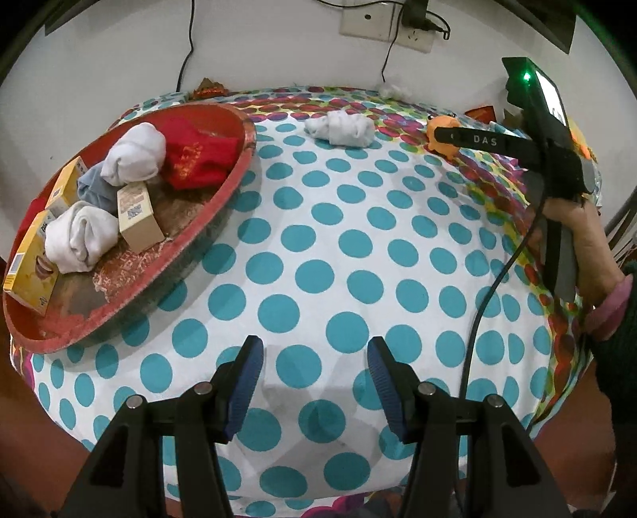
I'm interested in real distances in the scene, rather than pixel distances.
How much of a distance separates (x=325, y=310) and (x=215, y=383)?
80 mm

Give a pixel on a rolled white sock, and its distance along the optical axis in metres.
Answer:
(340,126), 0.211 metres

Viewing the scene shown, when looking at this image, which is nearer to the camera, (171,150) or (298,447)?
(298,447)

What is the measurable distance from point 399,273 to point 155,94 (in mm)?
516

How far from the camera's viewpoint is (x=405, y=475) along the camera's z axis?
0.309 ft

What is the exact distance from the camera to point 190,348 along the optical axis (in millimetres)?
125

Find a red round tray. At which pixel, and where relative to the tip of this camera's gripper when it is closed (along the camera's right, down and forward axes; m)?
(223, 199), offset (-0.053, -0.079, 0.001)

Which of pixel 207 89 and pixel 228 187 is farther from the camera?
pixel 207 89

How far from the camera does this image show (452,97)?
34.6cm

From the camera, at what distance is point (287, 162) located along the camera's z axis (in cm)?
21.3

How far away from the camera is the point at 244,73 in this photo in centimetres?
30.7

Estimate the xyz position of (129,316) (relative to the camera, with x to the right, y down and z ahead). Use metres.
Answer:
(-0.124, 0.028, 0.129)

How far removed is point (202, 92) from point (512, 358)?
541mm

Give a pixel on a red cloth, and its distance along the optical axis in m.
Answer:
(198,157), 0.153 m

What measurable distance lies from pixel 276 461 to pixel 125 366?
0.355 ft

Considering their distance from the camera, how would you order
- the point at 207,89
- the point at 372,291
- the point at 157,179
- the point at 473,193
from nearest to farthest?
the point at 372,291
the point at 157,179
the point at 473,193
the point at 207,89

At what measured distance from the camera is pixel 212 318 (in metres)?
0.136

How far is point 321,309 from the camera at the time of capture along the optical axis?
143mm

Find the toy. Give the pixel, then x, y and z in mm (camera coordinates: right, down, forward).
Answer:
(442, 139), at (134, -141, 201)

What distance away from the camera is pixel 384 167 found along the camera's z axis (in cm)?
22.1

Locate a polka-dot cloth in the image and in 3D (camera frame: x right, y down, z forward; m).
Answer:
(339, 255), at (0.016, -0.013, 0.164)

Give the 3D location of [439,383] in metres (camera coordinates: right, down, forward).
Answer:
(0.075, 0.065, 0.122)
